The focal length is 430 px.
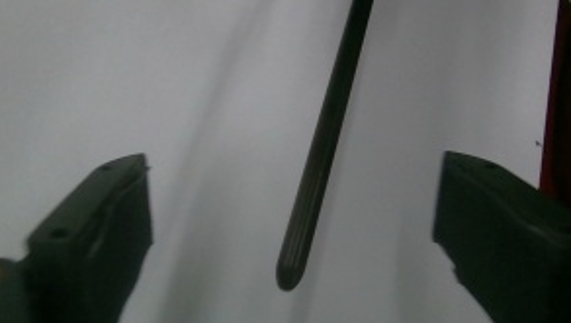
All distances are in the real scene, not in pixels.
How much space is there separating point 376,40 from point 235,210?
0.317 feet

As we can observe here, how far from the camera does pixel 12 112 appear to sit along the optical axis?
14.8cm

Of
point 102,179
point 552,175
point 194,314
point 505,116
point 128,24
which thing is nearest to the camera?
point 102,179

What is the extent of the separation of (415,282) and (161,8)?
14.6 cm

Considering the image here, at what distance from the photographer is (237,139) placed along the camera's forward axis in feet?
0.531

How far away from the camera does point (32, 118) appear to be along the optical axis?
149mm

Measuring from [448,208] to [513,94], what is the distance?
0.392 feet

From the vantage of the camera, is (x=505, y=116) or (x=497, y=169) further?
(x=505, y=116)

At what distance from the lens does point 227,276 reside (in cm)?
14.7

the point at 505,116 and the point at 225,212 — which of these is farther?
the point at 505,116

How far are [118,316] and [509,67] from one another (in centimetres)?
19.0

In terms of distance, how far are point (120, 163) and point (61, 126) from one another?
0.078m

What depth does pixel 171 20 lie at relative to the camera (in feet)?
0.560

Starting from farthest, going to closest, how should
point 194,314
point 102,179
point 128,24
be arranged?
point 128,24 → point 194,314 → point 102,179

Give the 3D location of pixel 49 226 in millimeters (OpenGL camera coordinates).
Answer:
(-37, -10, -64)

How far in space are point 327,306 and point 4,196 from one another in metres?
0.119

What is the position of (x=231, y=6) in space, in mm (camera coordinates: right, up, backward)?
(-23, 66, -178)

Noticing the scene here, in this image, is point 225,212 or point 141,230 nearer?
point 141,230

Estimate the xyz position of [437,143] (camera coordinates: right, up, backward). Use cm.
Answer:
(6.1, 0.7, -17.7)

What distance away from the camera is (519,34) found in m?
0.202

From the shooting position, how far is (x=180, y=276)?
144 mm

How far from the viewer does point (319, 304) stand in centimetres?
15.1

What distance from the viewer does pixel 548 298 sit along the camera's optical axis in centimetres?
7.0
